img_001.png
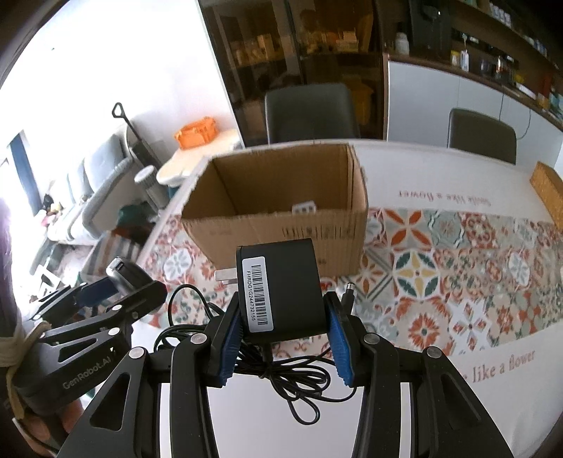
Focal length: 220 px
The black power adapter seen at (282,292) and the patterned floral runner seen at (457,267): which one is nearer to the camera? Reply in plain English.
That would be the black power adapter.
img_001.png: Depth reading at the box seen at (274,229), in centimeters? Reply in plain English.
Somewhere near 24.8 centimetres.
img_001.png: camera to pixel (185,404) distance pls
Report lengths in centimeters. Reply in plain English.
4.4 centimetres, roughly.
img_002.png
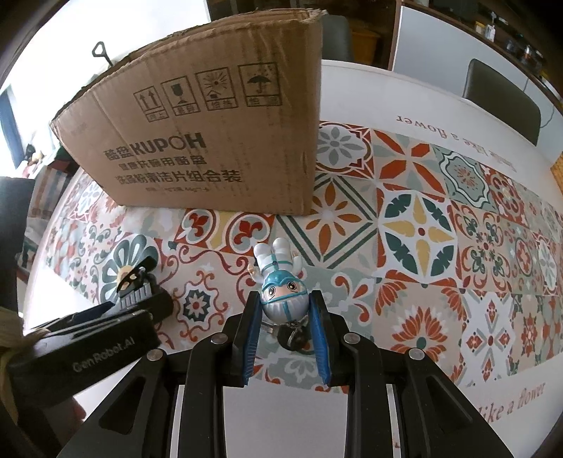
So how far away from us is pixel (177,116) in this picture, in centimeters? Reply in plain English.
The depth is 9.5 centimetres.
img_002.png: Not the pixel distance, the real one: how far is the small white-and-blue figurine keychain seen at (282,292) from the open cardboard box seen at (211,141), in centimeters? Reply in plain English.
Close to 9.4 centimetres.
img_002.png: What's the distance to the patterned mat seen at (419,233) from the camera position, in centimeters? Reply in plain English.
About 17.2 centimetres from the camera.
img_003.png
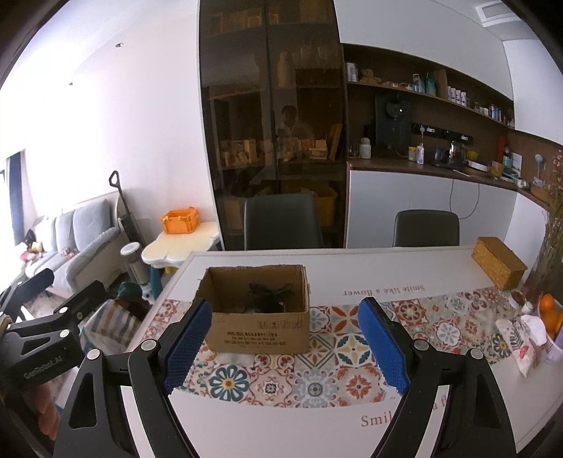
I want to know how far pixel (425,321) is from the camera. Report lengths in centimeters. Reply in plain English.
Somewhere near 47.0 centimetres.
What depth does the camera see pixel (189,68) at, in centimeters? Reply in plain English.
I'd say 118.0 centimetres.
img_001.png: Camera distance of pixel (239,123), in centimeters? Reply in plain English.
I'd estimate 113.4 centimetres.
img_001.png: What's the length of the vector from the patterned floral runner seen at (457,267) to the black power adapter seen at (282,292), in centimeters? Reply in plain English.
approx 35.8 centimetres
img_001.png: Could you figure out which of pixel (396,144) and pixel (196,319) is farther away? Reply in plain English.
Pixel (396,144) is more distant.
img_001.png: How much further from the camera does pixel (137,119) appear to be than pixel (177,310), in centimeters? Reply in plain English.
My estimate is 106.5 centimetres.
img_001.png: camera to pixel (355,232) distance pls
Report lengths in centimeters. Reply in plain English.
I'd say 23.4 centimetres.
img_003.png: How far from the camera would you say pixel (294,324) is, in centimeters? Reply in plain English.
Roughly 38.3 centimetres.
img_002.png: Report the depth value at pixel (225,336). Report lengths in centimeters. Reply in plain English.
About 7.8 centimetres.
